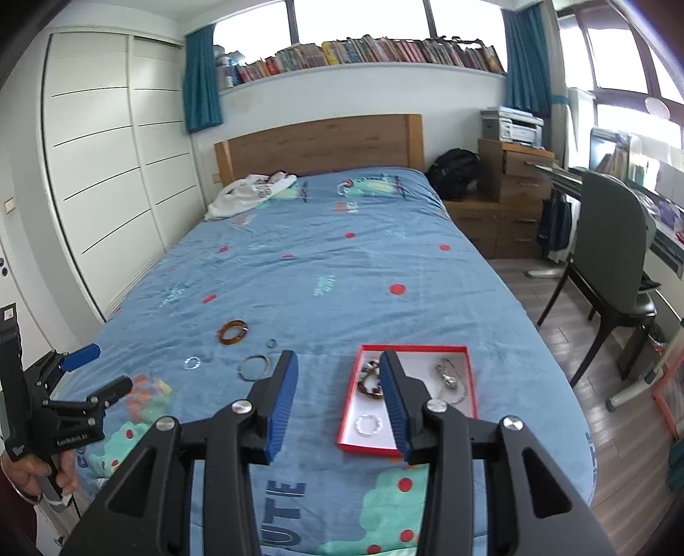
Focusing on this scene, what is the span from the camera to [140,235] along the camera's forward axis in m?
1.273

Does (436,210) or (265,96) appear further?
(265,96)

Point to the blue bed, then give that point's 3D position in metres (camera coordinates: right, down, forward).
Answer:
(342, 278), at (0.012, -0.029, 0.756)

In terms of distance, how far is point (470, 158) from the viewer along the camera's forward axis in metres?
1.461

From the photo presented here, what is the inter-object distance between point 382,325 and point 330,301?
0.524 ft

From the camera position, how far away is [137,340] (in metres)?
0.608

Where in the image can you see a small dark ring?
(271, 342)

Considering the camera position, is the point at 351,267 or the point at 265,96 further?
the point at 265,96

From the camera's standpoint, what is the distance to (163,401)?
17.36 inches

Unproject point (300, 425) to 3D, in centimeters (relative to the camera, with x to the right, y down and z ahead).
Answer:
(-6.3, 22.8, 39.4)

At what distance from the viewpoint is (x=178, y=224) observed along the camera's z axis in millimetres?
1673

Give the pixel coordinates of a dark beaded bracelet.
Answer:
(368,383)

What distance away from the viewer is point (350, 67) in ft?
4.493

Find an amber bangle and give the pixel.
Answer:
(233,332)

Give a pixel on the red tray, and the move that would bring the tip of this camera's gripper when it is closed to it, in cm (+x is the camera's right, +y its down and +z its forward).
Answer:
(470, 377), offset (22.6, 11.5, 26.5)

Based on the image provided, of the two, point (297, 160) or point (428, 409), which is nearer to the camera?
point (428, 409)

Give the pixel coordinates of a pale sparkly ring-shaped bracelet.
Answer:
[370,426]

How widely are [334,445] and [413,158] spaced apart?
1828 millimetres

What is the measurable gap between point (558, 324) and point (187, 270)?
1.856 meters

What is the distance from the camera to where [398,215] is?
3.729 ft

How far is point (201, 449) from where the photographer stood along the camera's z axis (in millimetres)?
65

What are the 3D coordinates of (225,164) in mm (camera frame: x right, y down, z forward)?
(-891, -984, 1770)

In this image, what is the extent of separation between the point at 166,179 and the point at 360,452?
200.2 centimetres
